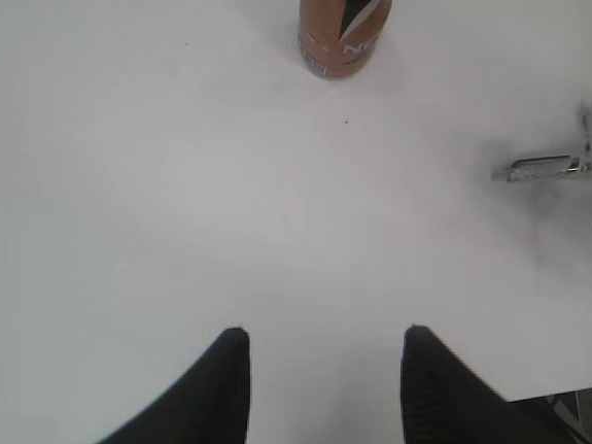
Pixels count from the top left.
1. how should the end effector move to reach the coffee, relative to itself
The move is 0.012 m right, 0.068 m up and 0.235 m forward.
